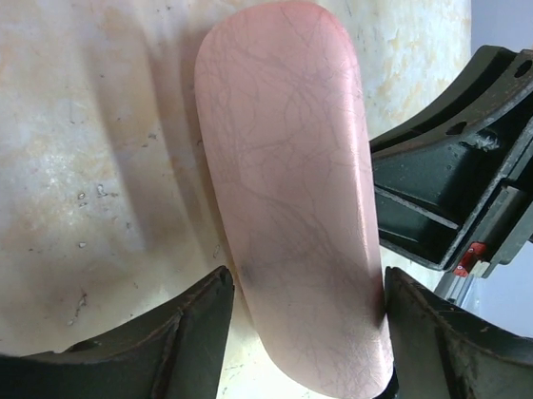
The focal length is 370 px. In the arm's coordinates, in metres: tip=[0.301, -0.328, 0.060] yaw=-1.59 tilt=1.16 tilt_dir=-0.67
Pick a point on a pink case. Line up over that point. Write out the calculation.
Pink case: pixel (279, 97)
Spot straight below the gripper: (308, 276)
Gap right in the image ≈ -0.034 m
Gap up in the image ≈ 0.060 m
Image right, in the arm's axes = (cos(yaw), sin(yaw)) = (cos(-1.59), sin(-1.59)) = (-0.019, -1.000)
Image up, in the arm's axes = (-sin(yaw), cos(yaw)) = (1.000, -0.019)
Move = gap right × image right + gap up × image up = -0.034 × (-0.019, -1.000) + 0.060 × (1.000, -0.019) = (0.061, 0.033) m
New position = tip + move = (0.301, -0.328) + (0.061, 0.033) = (0.362, -0.295) m
Length of the move = √(0.061² + 0.033²) = 0.069 m
Lined up before moving (within 0.02 m)? 0.069 ≥ 0.02, so no
